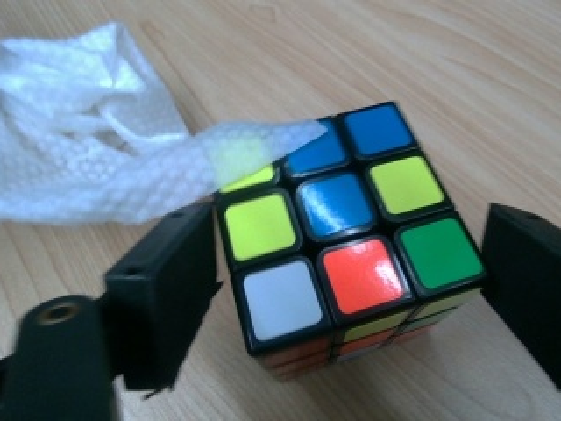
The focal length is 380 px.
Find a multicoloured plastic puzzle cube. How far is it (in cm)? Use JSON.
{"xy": [353, 256], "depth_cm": 7.6}
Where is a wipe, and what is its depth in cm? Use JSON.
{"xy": [81, 153], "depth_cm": 11.9}
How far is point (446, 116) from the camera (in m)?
0.178
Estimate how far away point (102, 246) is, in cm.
14.9
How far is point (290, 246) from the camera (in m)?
0.077
